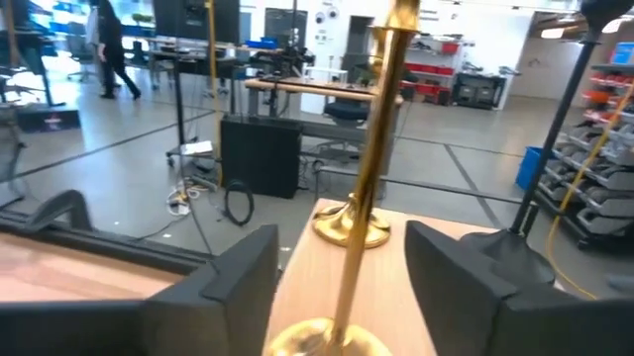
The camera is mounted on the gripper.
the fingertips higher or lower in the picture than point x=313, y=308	higher
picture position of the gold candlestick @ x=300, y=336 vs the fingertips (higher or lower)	lower
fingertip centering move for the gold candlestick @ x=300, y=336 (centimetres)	1.7 to the left and 7.6 down
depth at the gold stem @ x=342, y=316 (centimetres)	13.1
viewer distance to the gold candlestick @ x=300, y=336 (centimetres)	16.3
